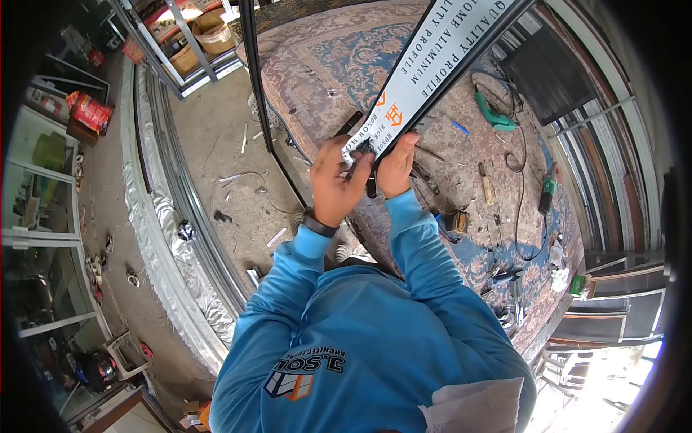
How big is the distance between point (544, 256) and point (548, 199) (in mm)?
274

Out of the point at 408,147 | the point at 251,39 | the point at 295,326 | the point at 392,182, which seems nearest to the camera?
the point at 408,147

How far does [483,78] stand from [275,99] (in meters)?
1.023

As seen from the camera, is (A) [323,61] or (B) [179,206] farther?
(B) [179,206]

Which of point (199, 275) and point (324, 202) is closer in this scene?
point (324, 202)

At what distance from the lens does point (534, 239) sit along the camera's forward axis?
0.741 meters

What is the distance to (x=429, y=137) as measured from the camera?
0.711 meters

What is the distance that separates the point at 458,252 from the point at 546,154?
2.903 feet

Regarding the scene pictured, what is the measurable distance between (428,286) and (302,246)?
23.2 cm

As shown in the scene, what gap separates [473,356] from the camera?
0.185 m

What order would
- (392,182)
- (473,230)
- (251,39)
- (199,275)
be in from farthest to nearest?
(199,275)
(473,230)
(251,39)
(392,182)

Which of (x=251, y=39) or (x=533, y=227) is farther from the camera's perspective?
(x=533, y=227)

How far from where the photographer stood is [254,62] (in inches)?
24.20

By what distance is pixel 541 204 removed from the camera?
74.1 centimetres

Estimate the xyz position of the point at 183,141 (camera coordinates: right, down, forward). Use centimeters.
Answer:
(-127.6, -65.4, 136.9)

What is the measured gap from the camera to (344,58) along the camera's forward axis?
0.711 metres

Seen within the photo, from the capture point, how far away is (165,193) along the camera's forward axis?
128.7cm

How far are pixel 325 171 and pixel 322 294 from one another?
261 mm

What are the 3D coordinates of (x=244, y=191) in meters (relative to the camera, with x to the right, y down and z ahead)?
(-0.652, -0.211, 1.388)

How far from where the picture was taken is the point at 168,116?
1.368 m

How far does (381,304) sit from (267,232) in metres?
1.169

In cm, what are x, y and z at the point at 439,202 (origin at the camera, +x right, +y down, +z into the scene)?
(33.0, -6.8, 69.2)

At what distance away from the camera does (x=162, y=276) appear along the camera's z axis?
1240 millimetres
